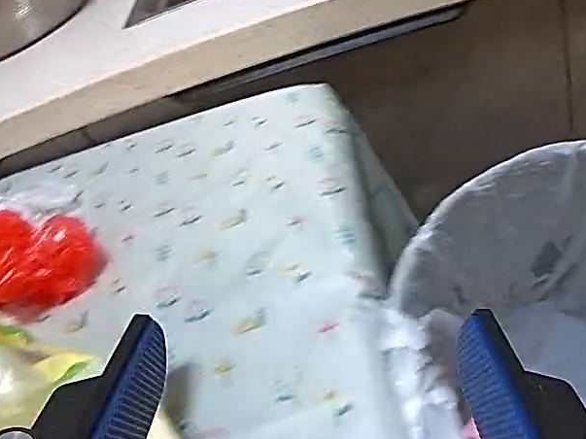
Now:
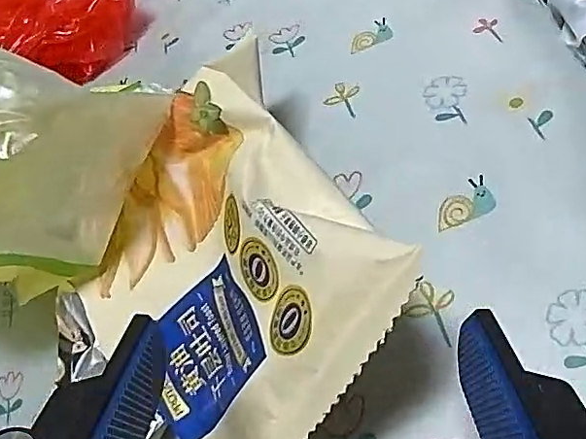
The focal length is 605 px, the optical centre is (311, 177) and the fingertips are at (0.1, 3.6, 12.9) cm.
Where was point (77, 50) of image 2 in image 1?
[52, 283]
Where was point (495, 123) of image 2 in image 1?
[312, 409]
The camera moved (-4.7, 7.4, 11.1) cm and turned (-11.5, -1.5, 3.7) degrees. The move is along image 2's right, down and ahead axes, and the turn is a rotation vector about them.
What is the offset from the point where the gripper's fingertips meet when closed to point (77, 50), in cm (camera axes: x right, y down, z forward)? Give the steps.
Match in image 1: (52, 283)
Lens distortion: too large to triangulate
Estimated depth: about 30.3 cm
Right of the camera: about -12.6 cm
Down from the camera: about -6.8 cm
Offset = (right, down, depth) - fingertips = (-12.6, -6.8, 30.3) - (0.1, 3.6, 12.9) = (-12.7, -10.4, 17.4) cm
If I closed now, would that point be between the fingertips? no
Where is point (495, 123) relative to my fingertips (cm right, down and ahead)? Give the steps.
Match in image 1: (312, 409)
Lens distortion: noticeable, but triangulation still works here
With the camera's turn undone = (312, 409) rotated by (11.5, 1.5, -3.7) degrees = (338, 277)
Shift in x = 338 - 495 = -157 px
Pixels from centre = 338 - 311 = 27 px
Depth = (focal length * move right - pixels from centre * move ahead) / shift = (605 * (-4.7) - 27 * 11.1) / (-157) = (-2843.5 - 299.7) / (-157) = -3143.2 / (-157) = 20.0 cm
Right of the camera: about 6.3 cm
Down from the camera: about -1.8 cm
Offset = (right, down, depth) - fingertips = (6.3, -1.8, 20.0) - (0.1, 3.6, 12.9) = (6.2, -5.4, 7.1) cm
If I closed now, would that point be between the fingertips? no
